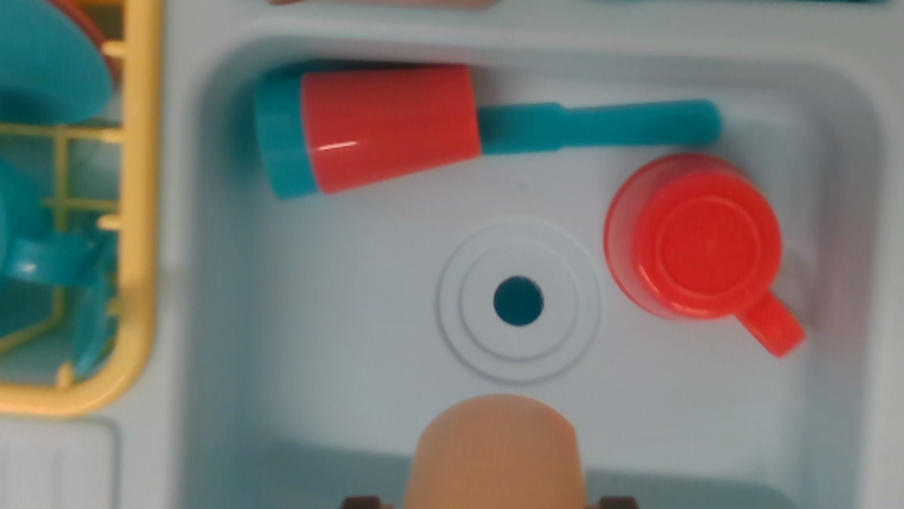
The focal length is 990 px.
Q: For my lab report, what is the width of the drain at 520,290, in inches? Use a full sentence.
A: The width of the drain at 520,290 is 2.2 inches.
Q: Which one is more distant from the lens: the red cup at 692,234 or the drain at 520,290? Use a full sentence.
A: Of the red cup at 692,234 and the drain at 520,290, the one farther from the camera is the drain.
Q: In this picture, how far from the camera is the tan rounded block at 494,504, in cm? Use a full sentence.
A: Relative to the camera, the tan rounded block at 494,504 sits at a depth of 14.0 centimeters.
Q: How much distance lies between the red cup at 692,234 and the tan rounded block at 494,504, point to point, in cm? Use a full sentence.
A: A straight line from the red cup at 692,234 to the tan rounded block at 494,504 would be 17.8 centimeters long.
